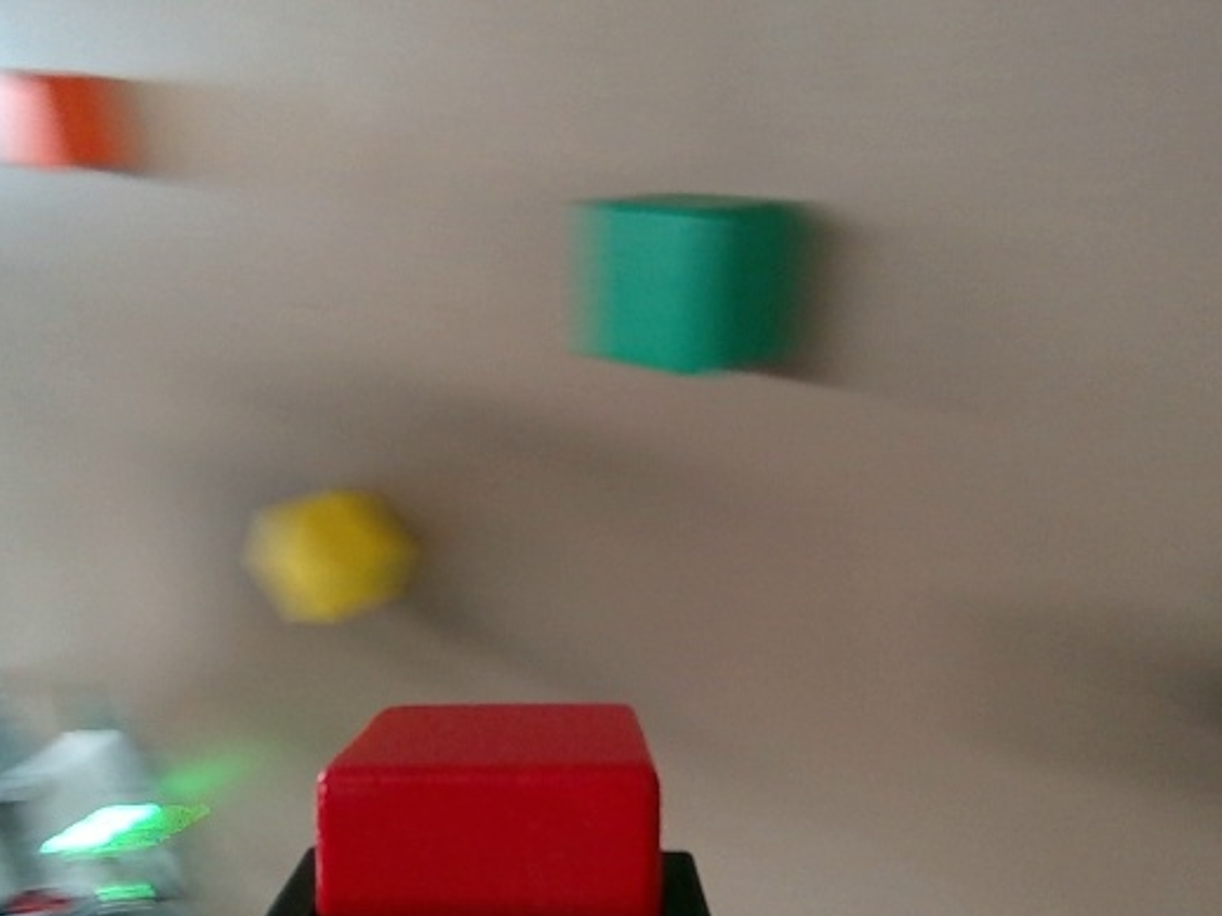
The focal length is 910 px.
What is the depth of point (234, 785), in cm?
79.3
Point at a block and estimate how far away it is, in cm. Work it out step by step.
Location: (490, 834)
Edges: (318, 902), (660, 898)
Apparent size = sqrt((660 - 318)^2 + (902 - 898)^2) = 342 px
Physical size ≈ 4.9 cm
Depth = focal length * physical size / apparent size = 910 * 4.9 / 342 = 13.0 cm
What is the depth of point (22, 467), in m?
0.903
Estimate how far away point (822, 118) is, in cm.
27.4
